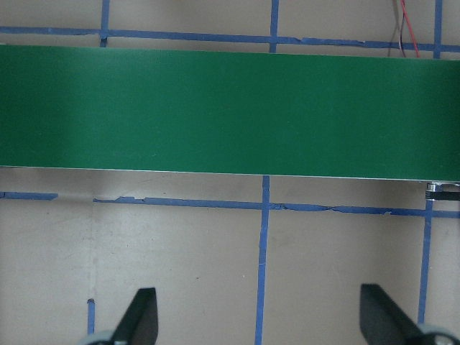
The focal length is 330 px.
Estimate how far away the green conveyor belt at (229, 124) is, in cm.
40.8
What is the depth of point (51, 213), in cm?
48.5
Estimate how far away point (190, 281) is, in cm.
48.9
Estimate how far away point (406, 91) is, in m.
0.409
